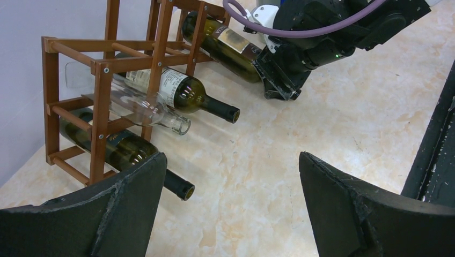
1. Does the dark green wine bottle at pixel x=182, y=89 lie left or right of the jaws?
left
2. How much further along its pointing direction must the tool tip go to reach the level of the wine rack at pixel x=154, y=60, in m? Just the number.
0.262
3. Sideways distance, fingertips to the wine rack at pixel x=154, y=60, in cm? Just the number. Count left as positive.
+13.2
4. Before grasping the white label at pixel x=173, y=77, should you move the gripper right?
no
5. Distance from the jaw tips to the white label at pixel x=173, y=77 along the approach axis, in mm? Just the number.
271
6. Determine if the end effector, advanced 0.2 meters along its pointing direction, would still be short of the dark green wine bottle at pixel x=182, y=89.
yes
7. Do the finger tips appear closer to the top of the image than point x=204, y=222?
yes
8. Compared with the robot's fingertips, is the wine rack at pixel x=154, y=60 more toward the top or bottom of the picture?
top
